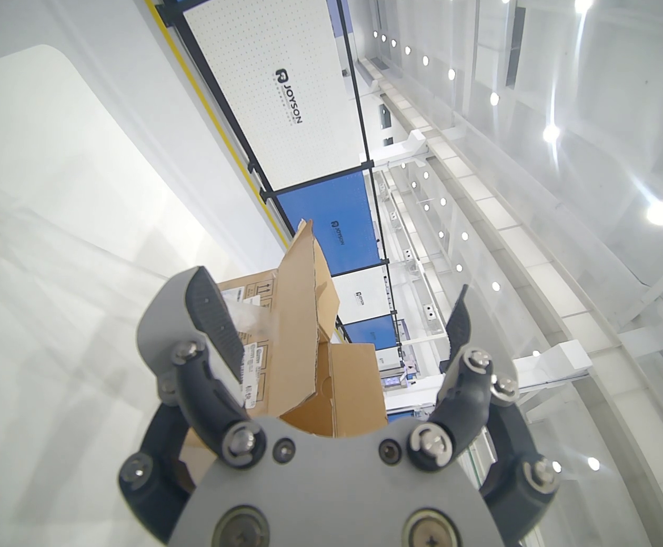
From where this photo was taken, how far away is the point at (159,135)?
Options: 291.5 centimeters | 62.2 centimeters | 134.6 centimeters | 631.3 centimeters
134.6 centimeters
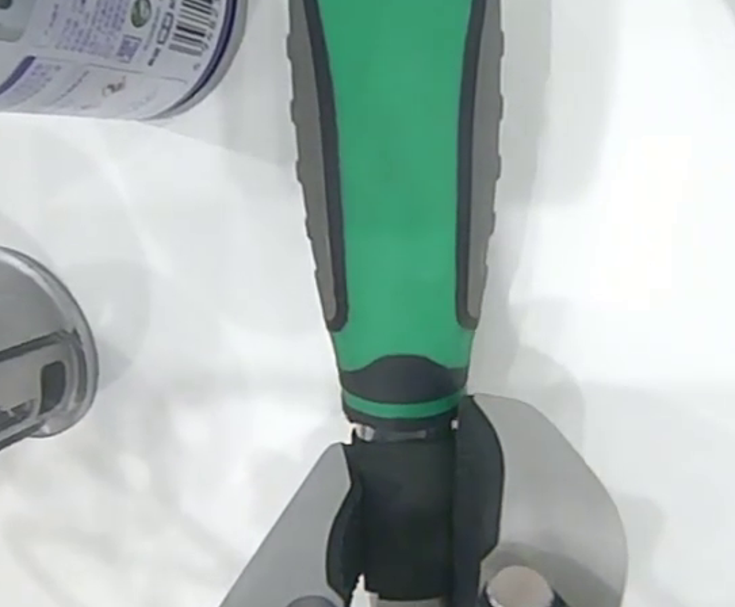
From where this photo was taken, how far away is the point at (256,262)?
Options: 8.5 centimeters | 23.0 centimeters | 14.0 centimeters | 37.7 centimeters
14.0 centimeters
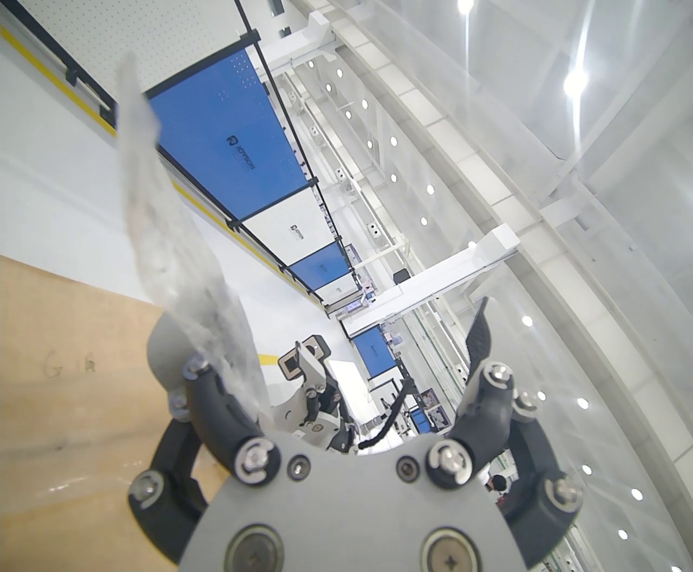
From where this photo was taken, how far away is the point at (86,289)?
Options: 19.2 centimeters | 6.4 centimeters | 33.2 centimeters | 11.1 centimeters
19.2 centimeters
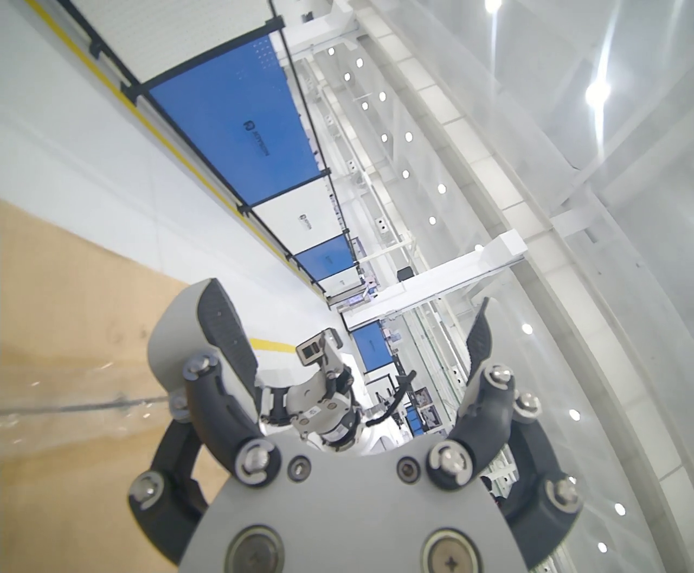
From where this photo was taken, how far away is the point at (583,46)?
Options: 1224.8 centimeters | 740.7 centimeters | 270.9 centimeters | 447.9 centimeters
270.9 centimeters
